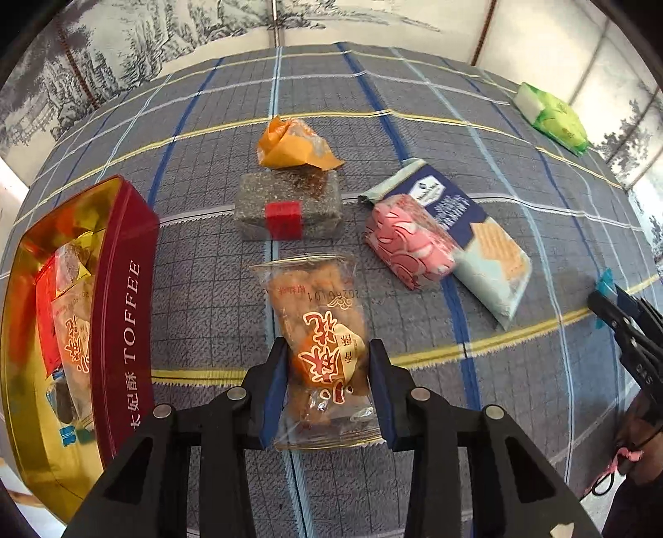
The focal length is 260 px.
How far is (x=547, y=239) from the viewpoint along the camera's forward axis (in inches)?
6.43

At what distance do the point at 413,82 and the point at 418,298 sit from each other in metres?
0.304

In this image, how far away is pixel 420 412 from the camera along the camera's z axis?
6.9cm

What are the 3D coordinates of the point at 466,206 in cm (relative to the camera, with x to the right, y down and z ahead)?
(9.2, -5.1, 14.9)

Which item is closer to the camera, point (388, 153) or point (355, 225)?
point (355, 225)

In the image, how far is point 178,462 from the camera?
0.050 meters

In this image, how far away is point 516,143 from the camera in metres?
0.216

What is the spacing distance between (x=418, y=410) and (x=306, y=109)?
0.258 metres

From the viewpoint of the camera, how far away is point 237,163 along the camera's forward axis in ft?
0.584

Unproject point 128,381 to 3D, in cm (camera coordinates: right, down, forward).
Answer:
(-10.6, 5.3, 9.5)

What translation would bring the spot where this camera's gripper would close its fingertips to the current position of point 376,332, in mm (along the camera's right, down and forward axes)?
(25, -7, 3)

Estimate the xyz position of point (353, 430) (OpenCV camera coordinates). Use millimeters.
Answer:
(11, 68, 102)

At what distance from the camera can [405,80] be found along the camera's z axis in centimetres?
25.1

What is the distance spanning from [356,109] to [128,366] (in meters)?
0.277

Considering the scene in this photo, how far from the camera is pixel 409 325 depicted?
0.135 m

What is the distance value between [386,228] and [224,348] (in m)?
0.107

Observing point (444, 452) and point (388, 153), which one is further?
point (388, 153)

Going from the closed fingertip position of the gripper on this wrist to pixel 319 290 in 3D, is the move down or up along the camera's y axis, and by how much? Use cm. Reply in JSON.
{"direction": "up", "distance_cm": 3.1}

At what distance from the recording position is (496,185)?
181 millimetres

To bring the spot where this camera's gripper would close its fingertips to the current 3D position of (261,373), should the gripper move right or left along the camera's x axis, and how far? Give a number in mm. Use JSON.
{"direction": "left", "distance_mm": 25}

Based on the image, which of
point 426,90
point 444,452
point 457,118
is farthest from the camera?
point 426,90

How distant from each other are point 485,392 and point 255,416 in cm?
12.9

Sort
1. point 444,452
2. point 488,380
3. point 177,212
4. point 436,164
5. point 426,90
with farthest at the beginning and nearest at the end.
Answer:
point 426,90
point 436,164
point 177,212
point 488,380
point 444,452

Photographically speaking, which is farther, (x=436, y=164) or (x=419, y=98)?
(x=419, y=98)

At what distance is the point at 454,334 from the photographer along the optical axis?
13.3 cm

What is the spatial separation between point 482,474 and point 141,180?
0.293m

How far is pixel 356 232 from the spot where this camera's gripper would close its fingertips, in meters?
0.072
